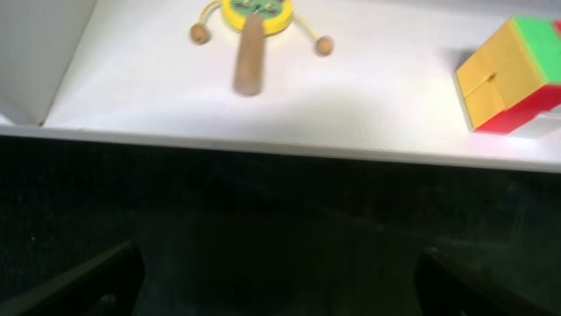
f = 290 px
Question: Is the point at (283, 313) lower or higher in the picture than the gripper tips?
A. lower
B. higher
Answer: A. lower

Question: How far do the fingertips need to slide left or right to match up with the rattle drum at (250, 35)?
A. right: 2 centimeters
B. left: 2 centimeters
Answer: B. left: 2 centimeters

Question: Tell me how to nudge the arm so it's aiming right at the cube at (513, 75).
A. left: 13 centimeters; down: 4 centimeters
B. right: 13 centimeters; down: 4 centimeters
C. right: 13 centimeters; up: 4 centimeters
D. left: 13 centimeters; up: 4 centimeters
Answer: C. right: 13 centimeters; up: 4 centimeters

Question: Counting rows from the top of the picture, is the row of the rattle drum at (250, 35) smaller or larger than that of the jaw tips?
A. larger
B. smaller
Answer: B. smaller

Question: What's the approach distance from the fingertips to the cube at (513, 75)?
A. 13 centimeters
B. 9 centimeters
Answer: B. 9 centimeters

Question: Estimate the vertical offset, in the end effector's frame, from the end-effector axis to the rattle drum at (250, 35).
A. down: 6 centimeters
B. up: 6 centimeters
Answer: B. up: 6 centimeters

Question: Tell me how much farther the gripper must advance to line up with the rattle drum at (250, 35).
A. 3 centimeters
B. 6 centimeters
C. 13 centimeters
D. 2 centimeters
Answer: C. 13 centimeters

